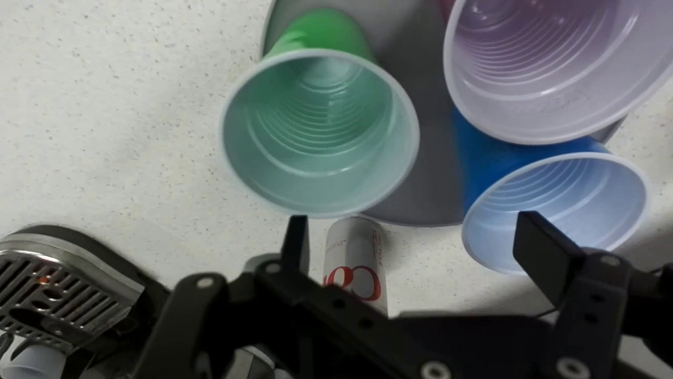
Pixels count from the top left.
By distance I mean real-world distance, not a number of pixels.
The vector from the spot at pixel (x=572, y=349) to the spot at pixel (x=41, y=30) has a length of 0.350 m.
Judging by eye, the spot at pixel (x=150, y=266) is 0.438 m from the camera.
The distance from the camera to the spot at pixel (x=61, y=217) exceeds that to the spot at pixel (x=572, y=349) by 0.318 m.
The straight-line distance between the spot at pixel (x=607, y=357) and the spot at pixel (x=150, y=266) is 0.457 m.
The camera is separated from the spot at pixel (x=41, y=30) by 0.270 m.
